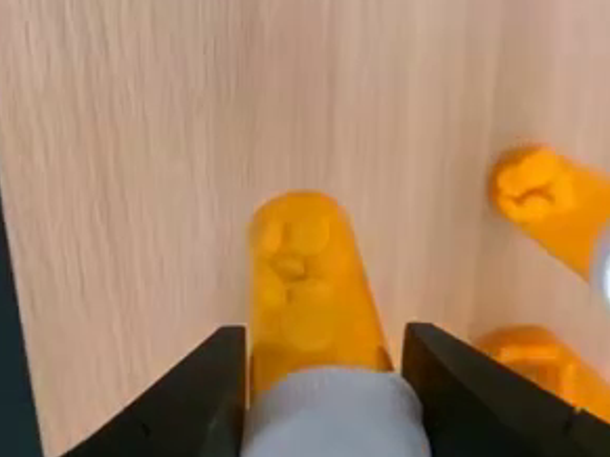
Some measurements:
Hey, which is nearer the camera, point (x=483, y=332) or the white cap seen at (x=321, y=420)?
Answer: white cap seen at (x=321, y=420)
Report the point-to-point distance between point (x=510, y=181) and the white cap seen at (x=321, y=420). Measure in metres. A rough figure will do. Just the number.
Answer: 0.12
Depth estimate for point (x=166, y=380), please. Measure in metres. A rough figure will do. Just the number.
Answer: 0.08
